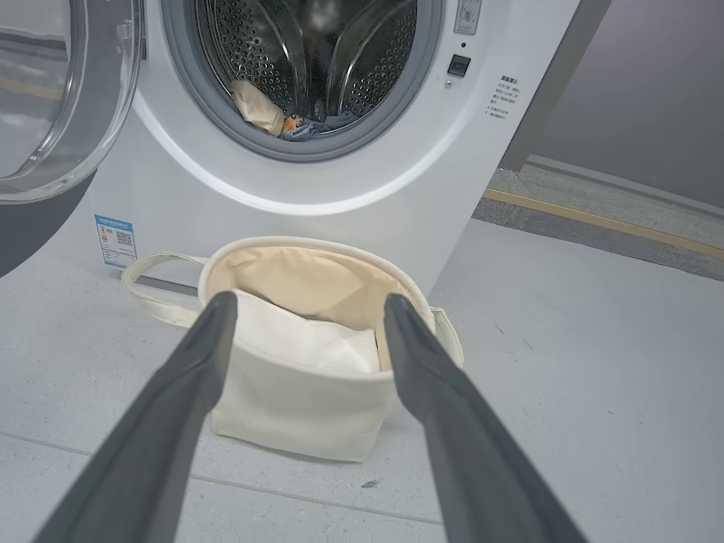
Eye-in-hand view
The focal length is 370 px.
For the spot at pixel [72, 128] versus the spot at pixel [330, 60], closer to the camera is the spot at pixel [72, 128].
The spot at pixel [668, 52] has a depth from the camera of 129.1 cm.
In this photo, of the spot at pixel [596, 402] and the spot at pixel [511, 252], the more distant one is the spot at pixel [511, 252].
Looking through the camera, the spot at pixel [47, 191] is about 25.4 cm away.
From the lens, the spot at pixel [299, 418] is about 45.6 cm away.
